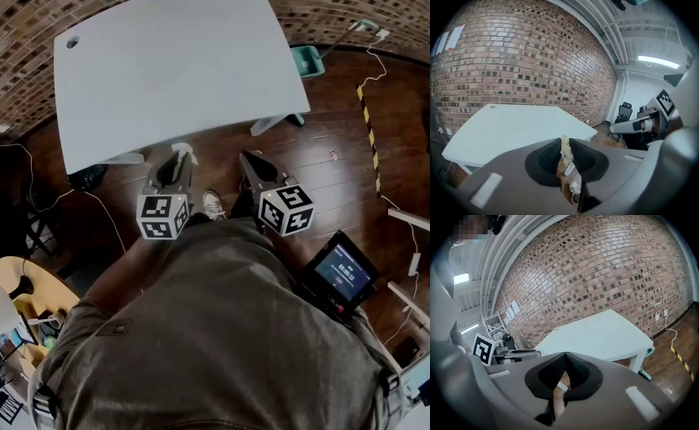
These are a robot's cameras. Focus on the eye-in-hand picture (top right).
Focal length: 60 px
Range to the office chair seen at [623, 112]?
1.605m
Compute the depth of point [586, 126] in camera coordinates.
0.451m
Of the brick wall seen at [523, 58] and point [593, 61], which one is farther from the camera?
point [593, 61]
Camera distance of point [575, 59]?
0.793m
